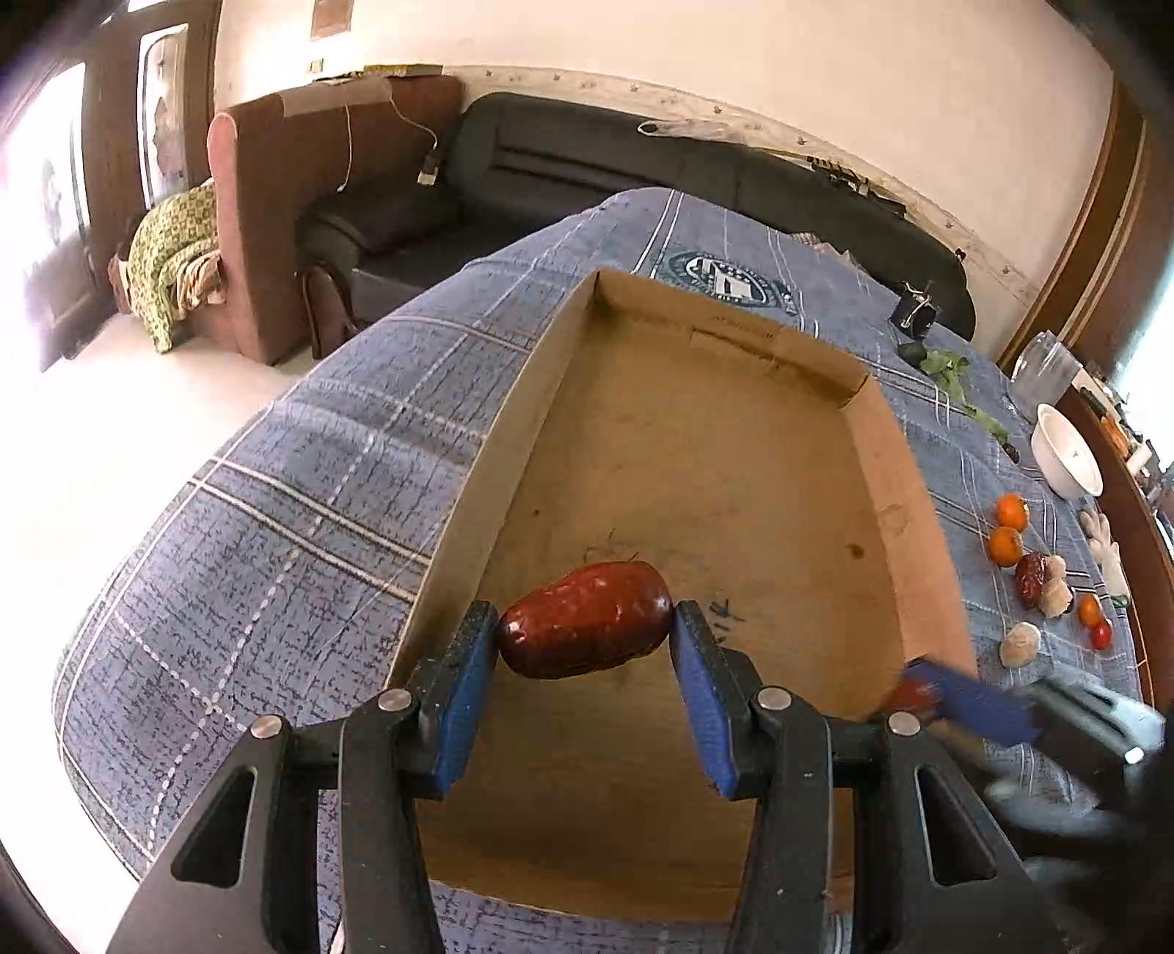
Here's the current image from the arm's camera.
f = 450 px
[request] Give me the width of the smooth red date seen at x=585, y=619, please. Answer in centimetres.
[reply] around 2.7 centimetres
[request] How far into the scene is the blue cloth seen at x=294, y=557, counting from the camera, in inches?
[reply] around 5.6 inches
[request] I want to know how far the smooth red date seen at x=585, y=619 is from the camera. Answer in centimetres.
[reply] around 10.7 centimetres
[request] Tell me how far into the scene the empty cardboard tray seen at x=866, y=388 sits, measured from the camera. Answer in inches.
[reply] around 10.5 inches
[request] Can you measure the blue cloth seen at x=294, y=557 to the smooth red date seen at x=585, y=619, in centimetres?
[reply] around 11.3 centimetres
